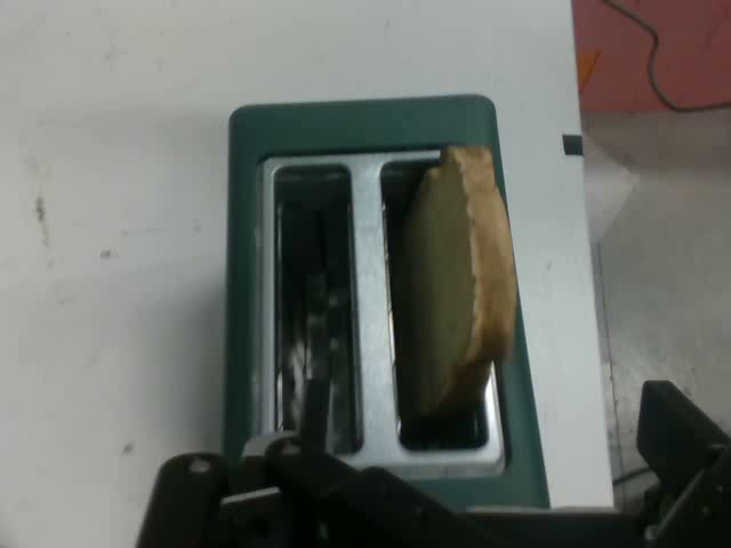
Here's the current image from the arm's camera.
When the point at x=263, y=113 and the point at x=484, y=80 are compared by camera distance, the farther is the point at x=484, y=80.
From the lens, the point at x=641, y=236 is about 1.07 m away.
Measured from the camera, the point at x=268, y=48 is 0.54 m away.
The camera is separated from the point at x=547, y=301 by 0.46 m.
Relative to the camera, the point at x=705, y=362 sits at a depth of 1.00 m.
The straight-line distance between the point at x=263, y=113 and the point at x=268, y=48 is 0.24 m.
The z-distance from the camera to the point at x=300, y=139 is 0.31 m.
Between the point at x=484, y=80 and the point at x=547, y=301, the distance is 0.18 m.
